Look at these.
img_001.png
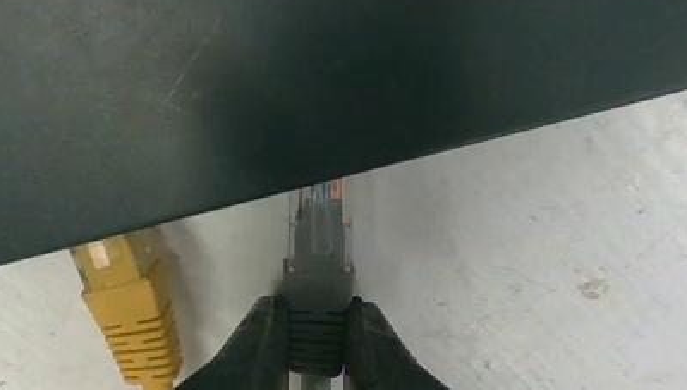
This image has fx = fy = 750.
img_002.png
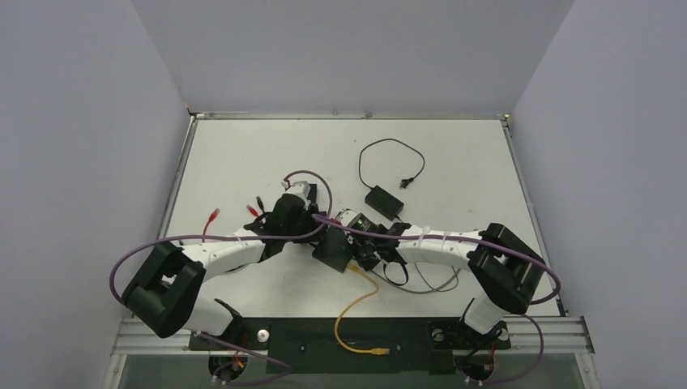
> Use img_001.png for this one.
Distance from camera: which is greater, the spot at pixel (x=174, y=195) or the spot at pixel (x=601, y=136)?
the spot at pixel (x=601, y=136)
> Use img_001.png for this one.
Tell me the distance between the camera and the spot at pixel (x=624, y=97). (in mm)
~111 millimeters
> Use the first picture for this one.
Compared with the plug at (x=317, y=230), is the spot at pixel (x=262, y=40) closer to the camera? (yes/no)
yes
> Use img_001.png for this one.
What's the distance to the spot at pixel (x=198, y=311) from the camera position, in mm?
~150 millimeters
